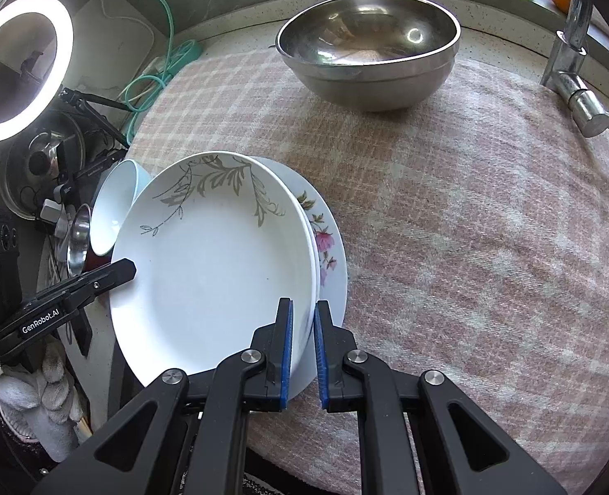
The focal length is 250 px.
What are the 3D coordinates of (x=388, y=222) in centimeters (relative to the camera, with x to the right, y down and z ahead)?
(5.8, -1.7, 16.9)

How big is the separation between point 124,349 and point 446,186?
0.276 m

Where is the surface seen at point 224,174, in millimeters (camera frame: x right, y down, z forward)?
(-58, -54, 174)

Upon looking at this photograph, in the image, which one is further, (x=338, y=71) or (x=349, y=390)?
(x=338, y=71)

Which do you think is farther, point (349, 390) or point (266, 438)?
point (266, 438)

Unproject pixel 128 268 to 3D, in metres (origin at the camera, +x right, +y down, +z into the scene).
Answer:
(-0.146, 0.018, 0.175)

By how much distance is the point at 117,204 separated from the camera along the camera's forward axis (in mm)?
247

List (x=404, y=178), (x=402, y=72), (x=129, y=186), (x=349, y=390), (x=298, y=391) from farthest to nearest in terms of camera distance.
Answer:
1. (x=129, y=186)
2. (x=404, y=178)
3. (x=298, y=391)
4. (x=402, y=72)
5. (x=349, y=390)

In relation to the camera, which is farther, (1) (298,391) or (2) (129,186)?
(2) (129,186)

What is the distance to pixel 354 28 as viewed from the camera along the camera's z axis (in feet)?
0.541

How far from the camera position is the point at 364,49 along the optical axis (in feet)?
0.549

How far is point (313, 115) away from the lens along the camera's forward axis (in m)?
0.210

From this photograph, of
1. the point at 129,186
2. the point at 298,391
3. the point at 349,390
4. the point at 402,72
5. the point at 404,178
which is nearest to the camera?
the point at 349,390

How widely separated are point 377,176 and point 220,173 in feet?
0.379

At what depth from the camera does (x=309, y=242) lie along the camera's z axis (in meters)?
0.134

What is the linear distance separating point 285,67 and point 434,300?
0.282 m

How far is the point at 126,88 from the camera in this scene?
35.2 cm

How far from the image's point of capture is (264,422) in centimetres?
17.3

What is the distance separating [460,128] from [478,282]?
0.400 ft

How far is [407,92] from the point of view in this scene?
136mm

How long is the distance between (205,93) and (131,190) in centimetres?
16.6

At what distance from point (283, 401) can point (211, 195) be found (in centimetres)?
16.3

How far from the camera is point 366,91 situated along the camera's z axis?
0.455ft
